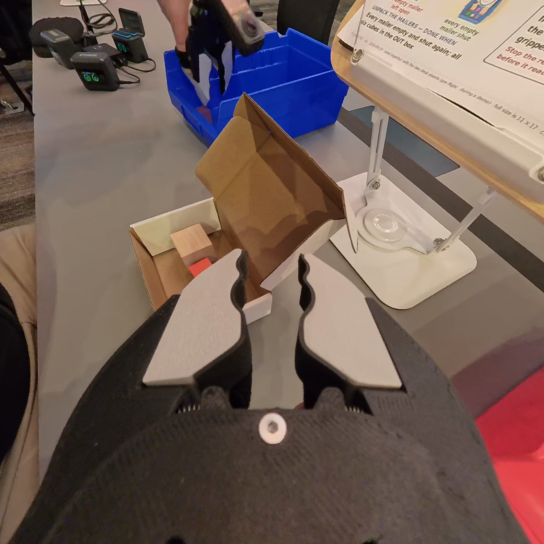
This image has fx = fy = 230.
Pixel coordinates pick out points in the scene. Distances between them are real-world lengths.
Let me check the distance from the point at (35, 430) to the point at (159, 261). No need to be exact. It's about 20 cm.
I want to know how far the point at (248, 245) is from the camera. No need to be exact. Maybe 25 cm.
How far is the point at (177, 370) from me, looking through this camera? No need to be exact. I'd estimate 6 cm.
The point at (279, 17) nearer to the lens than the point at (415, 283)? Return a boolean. False
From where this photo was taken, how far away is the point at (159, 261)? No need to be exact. 30 cm from the camera.
